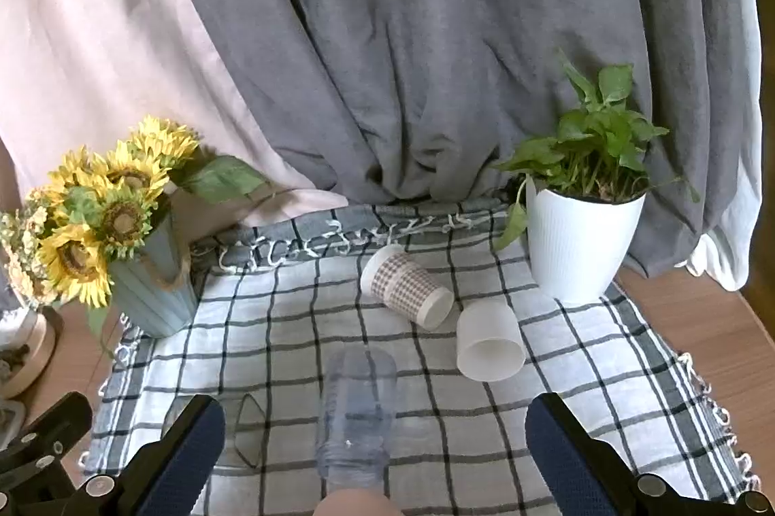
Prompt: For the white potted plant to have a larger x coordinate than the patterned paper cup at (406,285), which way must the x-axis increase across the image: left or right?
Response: Right

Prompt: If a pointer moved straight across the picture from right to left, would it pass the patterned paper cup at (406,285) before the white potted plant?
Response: No

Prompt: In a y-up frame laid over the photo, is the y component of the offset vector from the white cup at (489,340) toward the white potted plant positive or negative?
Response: Positive

